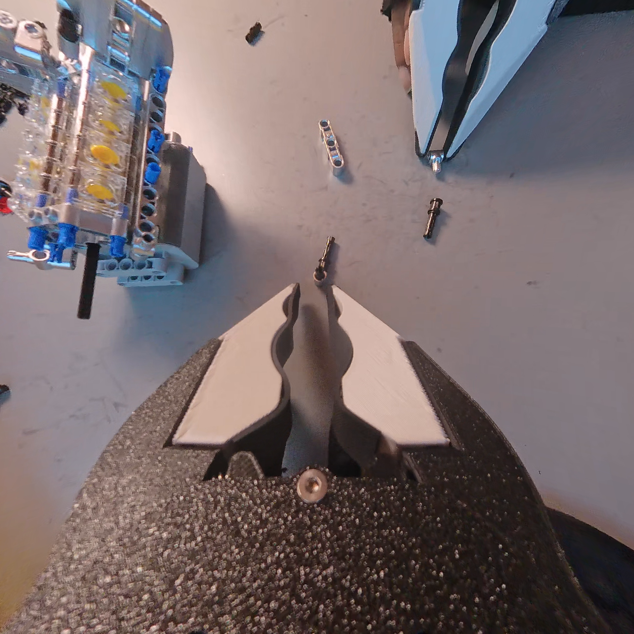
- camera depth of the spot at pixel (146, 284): 162 mm.
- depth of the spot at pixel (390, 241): 166 mm.
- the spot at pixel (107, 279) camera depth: 171 mm.
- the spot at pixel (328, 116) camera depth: 188 mm.
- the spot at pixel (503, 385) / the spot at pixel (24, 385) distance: 276 mm.
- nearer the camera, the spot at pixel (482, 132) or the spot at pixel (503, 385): The spot at pixel (503, 385).
